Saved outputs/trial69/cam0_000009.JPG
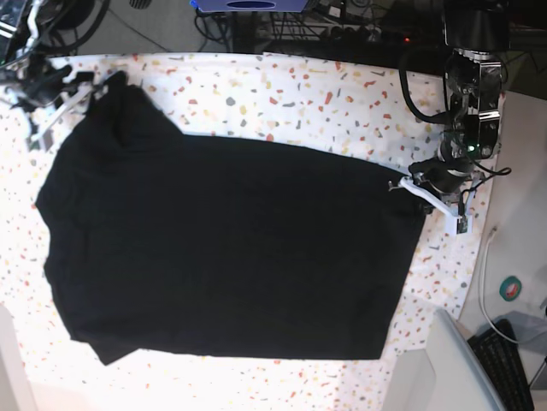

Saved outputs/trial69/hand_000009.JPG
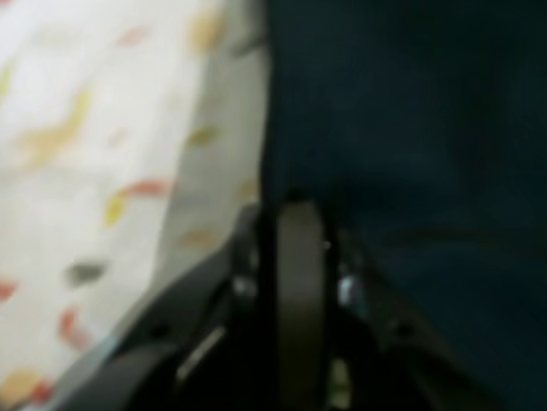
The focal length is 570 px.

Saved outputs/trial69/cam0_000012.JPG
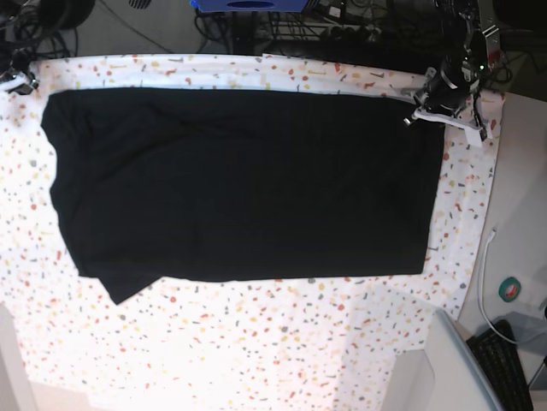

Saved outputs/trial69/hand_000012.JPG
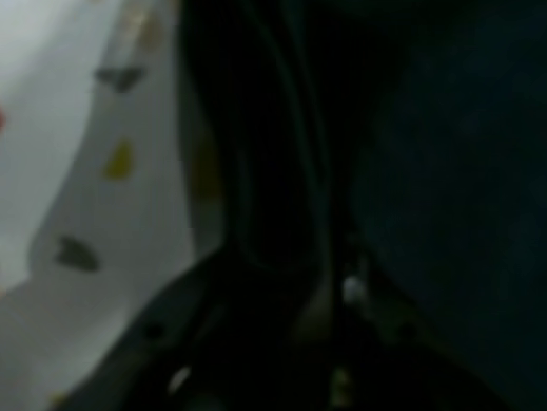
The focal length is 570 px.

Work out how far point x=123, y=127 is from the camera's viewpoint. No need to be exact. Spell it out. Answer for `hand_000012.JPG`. one hundred twenty-two millimetres
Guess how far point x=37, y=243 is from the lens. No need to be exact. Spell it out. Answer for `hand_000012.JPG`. one hundred seventeen millimetres
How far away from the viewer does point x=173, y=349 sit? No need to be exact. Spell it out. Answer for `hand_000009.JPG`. eighty-one millimetres
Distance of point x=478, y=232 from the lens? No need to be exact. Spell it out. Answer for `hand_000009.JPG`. one hundred fifty-four millimetres
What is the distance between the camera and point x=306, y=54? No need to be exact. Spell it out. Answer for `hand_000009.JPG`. one hundred fifty-eight millimetres
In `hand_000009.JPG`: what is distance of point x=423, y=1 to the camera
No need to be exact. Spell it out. one hundred sixty-three millimetres
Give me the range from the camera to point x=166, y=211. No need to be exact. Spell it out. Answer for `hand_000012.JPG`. one hundred twenty-four millimetres
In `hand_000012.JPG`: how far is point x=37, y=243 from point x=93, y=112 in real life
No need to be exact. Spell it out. twenty-nine millimetres
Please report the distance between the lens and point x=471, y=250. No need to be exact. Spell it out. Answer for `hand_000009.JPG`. one hundred fifty-three millimetres
